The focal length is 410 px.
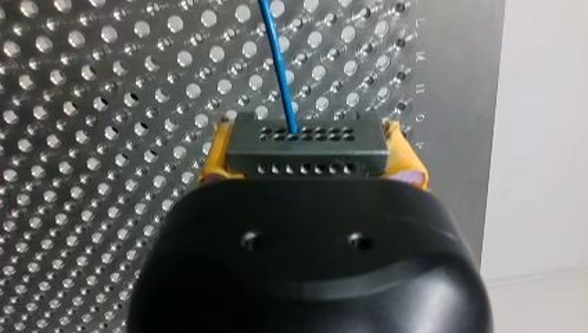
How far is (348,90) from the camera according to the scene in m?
0.267

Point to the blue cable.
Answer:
[278, 63]

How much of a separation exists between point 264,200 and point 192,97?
8.14 inches

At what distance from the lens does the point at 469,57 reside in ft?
0.849

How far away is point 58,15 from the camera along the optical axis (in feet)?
0.792

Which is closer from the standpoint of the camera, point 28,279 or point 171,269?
point 171,269

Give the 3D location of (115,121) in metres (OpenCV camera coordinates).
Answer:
(-0.116, -0.032, 0.272)

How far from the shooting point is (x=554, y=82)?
39.13 inches

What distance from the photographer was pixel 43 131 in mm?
275

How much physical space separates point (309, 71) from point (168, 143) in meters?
0.107

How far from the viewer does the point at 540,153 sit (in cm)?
108.1

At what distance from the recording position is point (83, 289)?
345 mm

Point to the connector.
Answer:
[305,144]

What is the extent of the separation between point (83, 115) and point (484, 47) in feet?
0.843

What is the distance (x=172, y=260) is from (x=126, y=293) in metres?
0.319

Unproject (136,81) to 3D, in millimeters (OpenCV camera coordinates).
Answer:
(-98, -56, 261)

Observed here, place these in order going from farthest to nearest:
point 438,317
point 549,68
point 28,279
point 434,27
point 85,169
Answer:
point 549,68 > point 28,279 > point 85,169 > point 434,27 > point 438,317

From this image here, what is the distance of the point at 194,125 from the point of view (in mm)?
276

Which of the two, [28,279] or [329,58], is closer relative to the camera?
[329,58]
